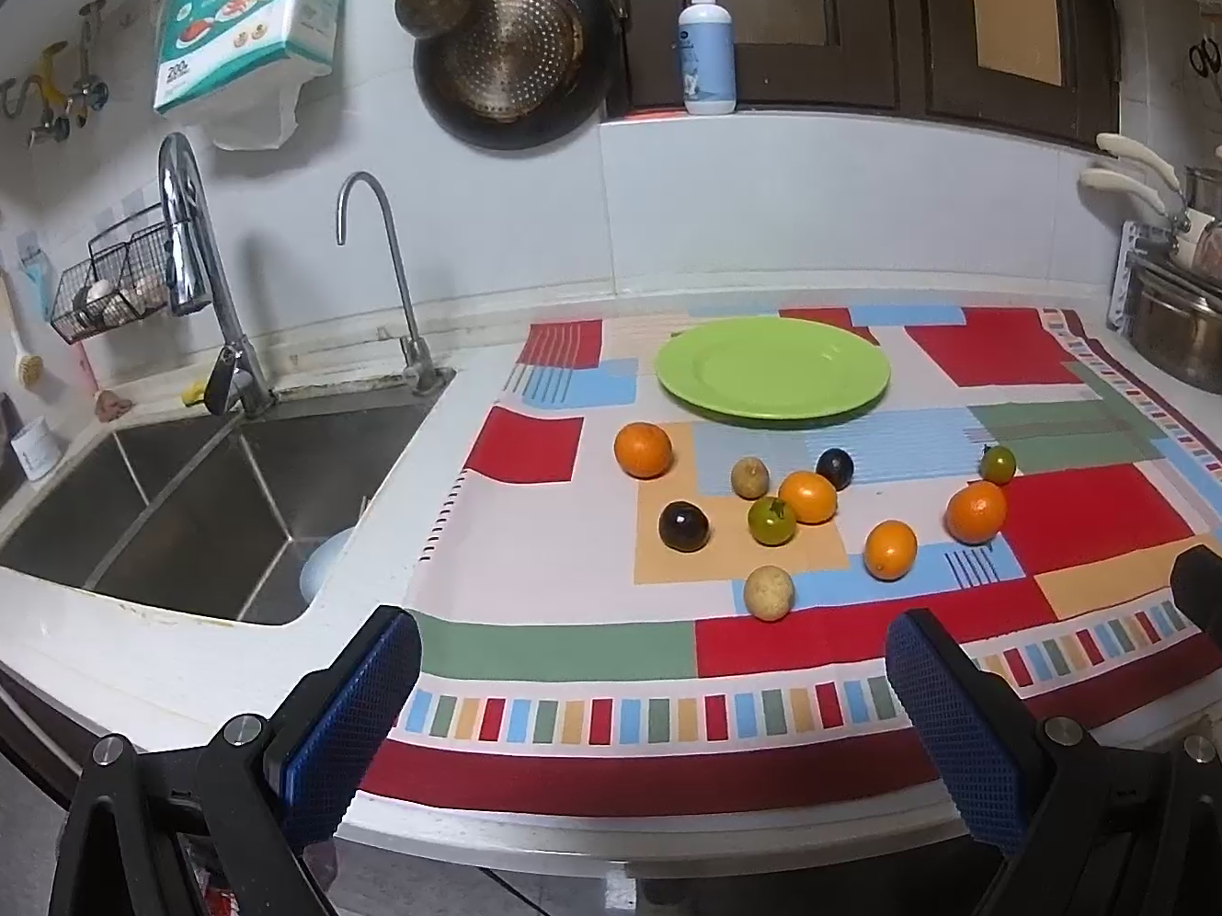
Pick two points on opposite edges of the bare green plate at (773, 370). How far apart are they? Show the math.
Real span: about 21.8 cm
Edge pixels: (654, 362), (891, 375)
Span in the image = sqrt((891 - 654)^2 + (375 - 362)^2) = 237 px
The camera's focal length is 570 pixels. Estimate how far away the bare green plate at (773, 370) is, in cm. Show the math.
Depth = focal length * real span / span in the image = 570 * 21.8 / 237 = 52.4 cm
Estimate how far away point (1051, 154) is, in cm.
51.3
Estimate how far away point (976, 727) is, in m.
0.069
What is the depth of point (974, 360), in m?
0.529
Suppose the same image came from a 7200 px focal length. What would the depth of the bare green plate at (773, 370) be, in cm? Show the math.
Depth = focal length * real span / span in the image = 7200 * 21.8 / 237 = 662.3 cm
